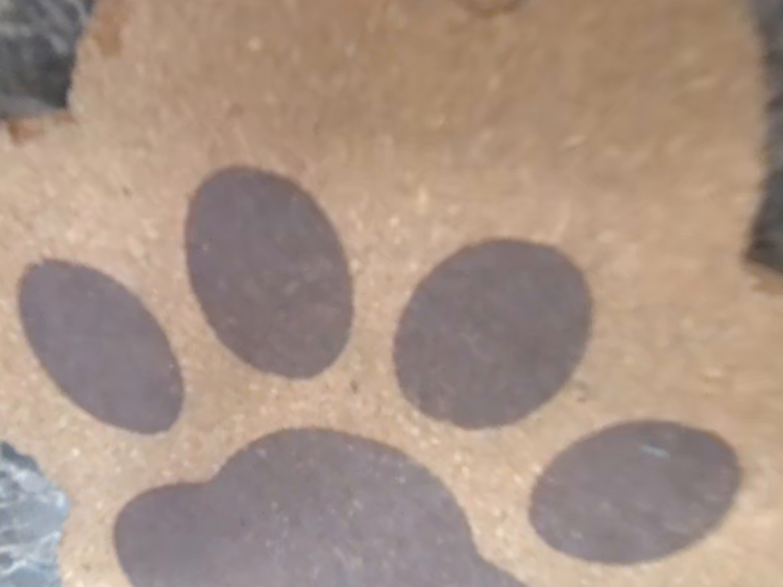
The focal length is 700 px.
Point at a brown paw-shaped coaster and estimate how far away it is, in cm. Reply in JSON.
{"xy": [351, 299], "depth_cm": 8.2}
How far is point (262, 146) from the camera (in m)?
0.08
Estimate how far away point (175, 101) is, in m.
0.08
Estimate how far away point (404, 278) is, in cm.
7.9
